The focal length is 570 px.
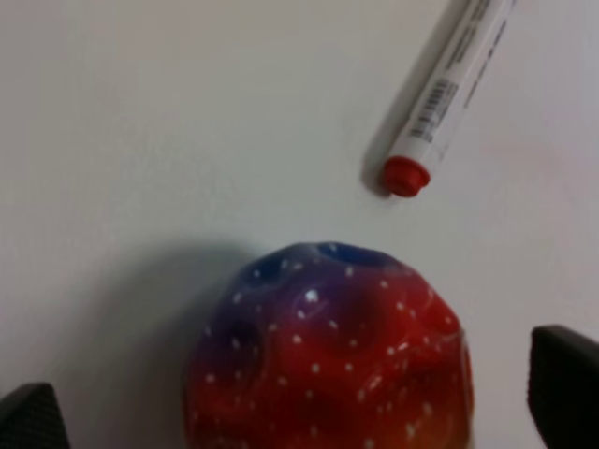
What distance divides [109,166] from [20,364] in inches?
1.95

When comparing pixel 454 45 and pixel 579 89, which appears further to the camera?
pixel 579 89

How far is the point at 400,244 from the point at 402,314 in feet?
0.248

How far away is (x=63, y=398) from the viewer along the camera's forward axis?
5.16 inches

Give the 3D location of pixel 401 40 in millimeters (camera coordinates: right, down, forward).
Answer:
(35, -61, 194)

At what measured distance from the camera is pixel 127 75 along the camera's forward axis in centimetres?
14.6

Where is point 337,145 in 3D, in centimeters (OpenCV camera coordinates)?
(1.2, -2.3, 17.6)

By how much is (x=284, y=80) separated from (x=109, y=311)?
81mm

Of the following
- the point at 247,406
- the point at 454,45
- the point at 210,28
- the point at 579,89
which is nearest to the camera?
the point at 247,406

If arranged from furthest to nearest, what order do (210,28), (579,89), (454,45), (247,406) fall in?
(579,89), (454,45), (210,28), (247,406)

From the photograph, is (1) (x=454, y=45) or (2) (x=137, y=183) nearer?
(2) (x=137, y=183)

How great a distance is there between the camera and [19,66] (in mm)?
133

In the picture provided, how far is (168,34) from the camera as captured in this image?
152mm

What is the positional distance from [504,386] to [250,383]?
12.8cm

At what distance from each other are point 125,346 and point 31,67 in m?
0.069

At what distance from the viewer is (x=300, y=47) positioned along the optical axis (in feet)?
0.567

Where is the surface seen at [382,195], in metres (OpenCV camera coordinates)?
(0.027, -0.008, 0.183)

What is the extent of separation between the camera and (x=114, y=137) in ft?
0.467

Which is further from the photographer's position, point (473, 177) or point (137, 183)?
point (473, 177)

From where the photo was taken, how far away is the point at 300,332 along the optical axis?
108 millimetres

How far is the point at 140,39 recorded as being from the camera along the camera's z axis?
0.148 meters

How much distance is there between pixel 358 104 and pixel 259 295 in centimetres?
8.9

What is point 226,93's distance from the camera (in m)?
0.159
